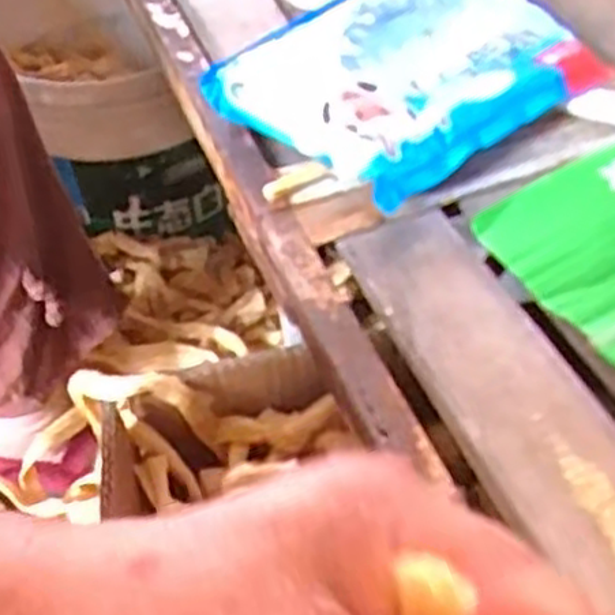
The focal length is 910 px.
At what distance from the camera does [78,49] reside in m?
0.930

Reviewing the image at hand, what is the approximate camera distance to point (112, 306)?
645 millimetres

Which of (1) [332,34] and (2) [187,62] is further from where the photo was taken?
(2) [187,62]

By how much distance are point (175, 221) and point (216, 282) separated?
71mm

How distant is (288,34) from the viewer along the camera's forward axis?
0.529m

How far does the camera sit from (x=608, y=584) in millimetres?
317

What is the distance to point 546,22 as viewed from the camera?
0.550 m

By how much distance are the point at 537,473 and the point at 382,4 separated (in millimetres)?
318

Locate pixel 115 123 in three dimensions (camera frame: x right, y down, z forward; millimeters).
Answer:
(-156, -150, 756)

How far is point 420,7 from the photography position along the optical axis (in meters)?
0.554

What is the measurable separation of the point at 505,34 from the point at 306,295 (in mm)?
217

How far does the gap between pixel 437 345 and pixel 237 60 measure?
8.40 inches

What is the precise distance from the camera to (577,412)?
0.373 meters

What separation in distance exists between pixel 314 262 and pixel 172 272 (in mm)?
389

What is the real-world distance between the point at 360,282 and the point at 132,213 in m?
0.431

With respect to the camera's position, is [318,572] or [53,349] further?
[53,349]

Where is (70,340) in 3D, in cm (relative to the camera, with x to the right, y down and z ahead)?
(-17.4, 2.4, 67.1)

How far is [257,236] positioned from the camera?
48.9 cm

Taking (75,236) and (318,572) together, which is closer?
(318,572)

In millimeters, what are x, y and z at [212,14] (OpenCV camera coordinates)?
(-62, -191, 606)

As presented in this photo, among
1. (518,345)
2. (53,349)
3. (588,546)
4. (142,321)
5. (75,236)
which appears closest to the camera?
(588,546)

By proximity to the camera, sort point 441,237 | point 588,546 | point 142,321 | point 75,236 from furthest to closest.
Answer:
point 142,321, point 75,236, point 441,237, point 588,546

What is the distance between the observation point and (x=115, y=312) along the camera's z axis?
2.158ft
